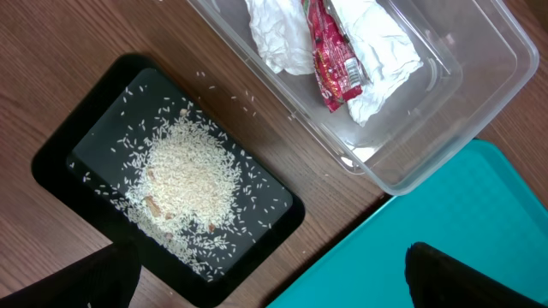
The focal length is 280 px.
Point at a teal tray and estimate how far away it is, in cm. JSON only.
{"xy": [474, 213], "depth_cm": 38.3}
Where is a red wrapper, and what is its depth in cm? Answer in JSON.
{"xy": [339, 74], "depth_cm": 31.8}
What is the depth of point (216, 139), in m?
0.345
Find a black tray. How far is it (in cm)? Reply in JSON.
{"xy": [134, 86], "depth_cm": 33.0}
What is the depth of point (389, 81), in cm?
33.1
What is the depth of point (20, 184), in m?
0.344
